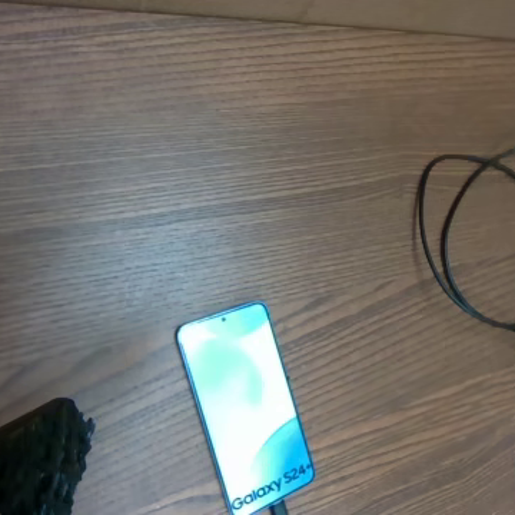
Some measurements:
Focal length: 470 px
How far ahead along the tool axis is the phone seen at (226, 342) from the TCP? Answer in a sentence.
For the fingertips to be even with the phone, the arm must advance 22.9 cm.
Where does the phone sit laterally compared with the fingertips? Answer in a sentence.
For the fingers to line up with the phone, the hand should shift 6.4 cm to the left.
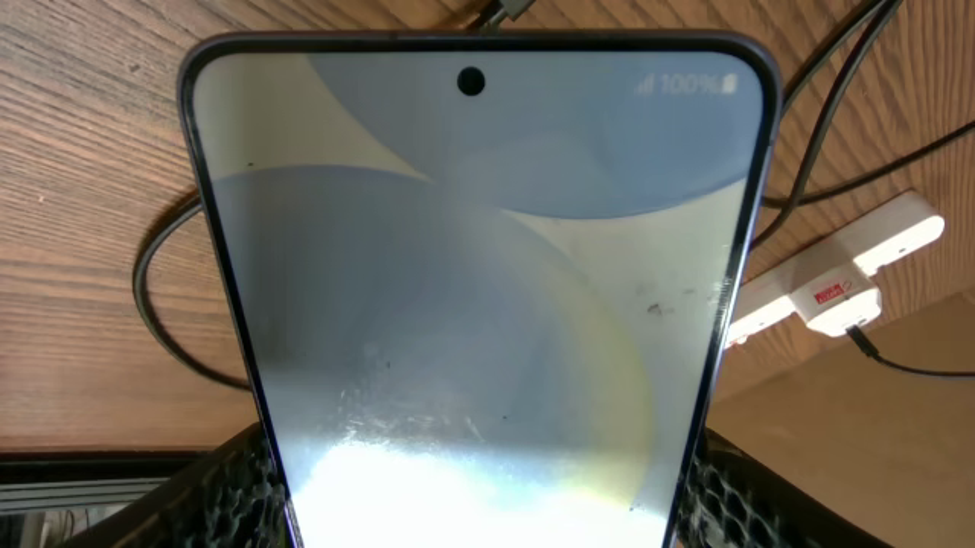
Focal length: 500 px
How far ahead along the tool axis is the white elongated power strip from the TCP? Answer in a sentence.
For the fingertips to be even with the white elongated power strip, the arm must advance 24.6 cm.
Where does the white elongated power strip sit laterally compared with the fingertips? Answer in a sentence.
For the fingers to line up with the white elongated power strip, the hand should shift 28.4 cm to the right.
